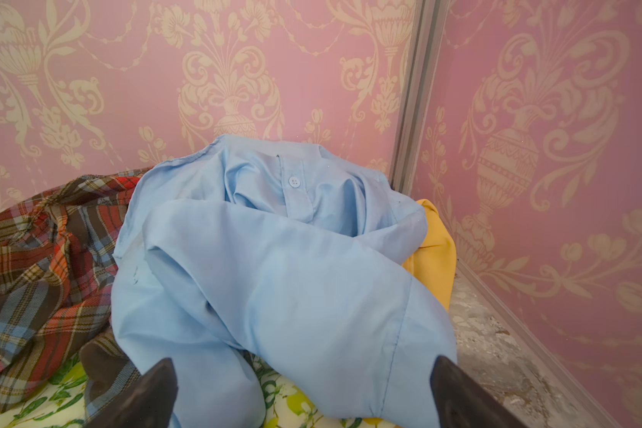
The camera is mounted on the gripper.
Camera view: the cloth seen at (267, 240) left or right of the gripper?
left

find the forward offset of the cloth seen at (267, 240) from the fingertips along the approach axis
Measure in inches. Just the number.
4.9

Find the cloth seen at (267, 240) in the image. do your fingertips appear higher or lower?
lower

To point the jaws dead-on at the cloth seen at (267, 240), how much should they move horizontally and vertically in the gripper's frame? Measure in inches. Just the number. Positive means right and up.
-1.0, -0.8

